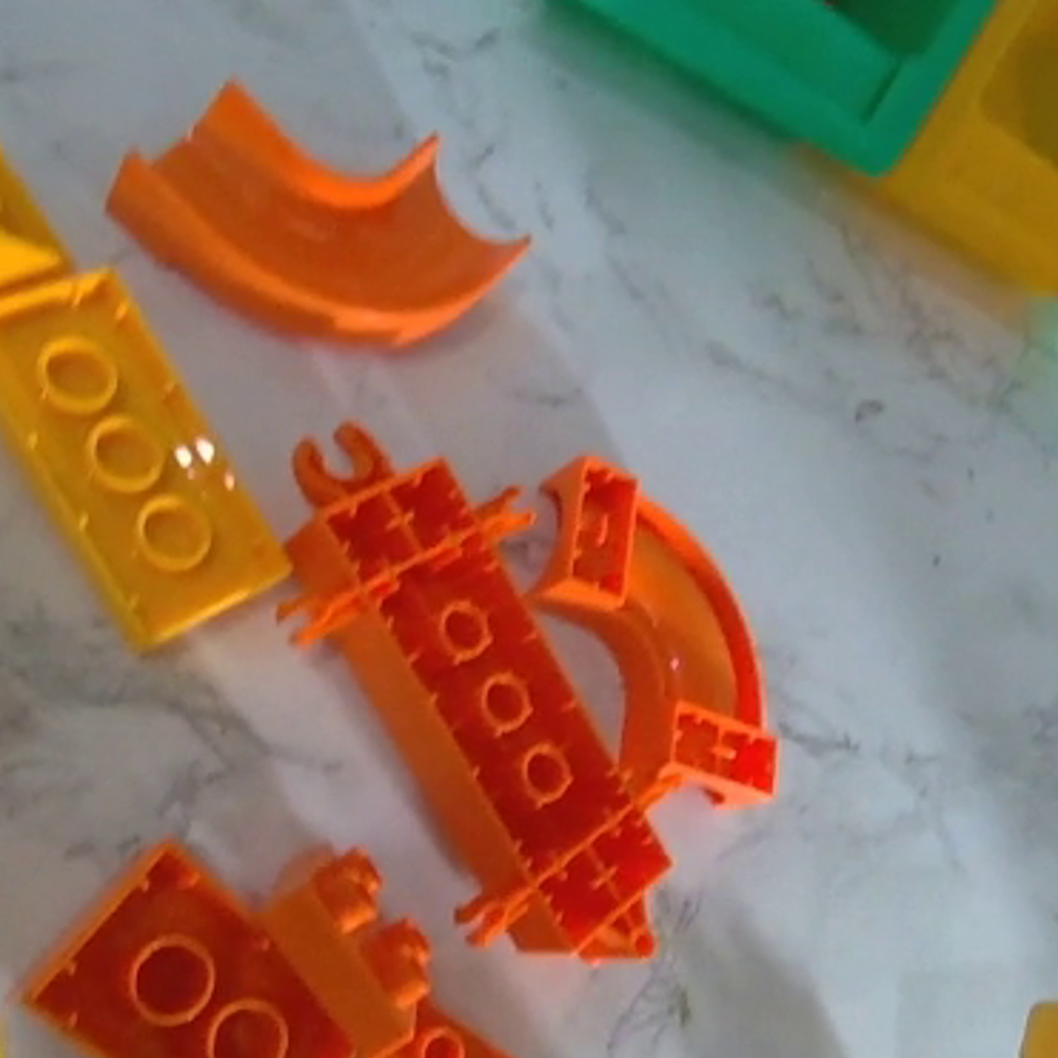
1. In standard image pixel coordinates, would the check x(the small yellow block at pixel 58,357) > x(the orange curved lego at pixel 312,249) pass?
no
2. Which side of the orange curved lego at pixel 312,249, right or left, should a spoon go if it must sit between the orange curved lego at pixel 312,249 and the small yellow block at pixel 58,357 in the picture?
left
